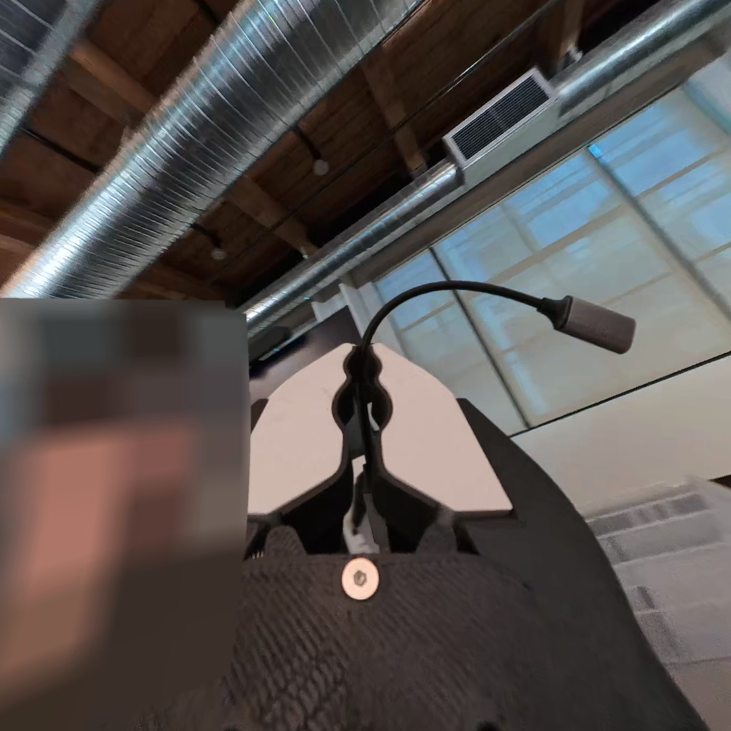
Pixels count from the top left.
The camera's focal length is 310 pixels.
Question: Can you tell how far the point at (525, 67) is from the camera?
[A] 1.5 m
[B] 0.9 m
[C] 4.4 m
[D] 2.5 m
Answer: D

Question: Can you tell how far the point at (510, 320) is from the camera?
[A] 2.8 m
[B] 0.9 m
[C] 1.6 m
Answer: A

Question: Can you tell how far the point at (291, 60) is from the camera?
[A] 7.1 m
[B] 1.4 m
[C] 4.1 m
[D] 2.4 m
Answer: B

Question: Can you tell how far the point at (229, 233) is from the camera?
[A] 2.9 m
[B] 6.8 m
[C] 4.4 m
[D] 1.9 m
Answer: A

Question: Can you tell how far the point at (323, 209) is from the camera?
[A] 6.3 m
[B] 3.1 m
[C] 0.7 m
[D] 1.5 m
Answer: B

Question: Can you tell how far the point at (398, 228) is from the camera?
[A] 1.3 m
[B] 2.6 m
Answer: B

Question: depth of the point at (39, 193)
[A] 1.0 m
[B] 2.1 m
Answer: B

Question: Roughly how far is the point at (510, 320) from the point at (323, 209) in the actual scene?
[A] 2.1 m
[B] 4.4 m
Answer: A

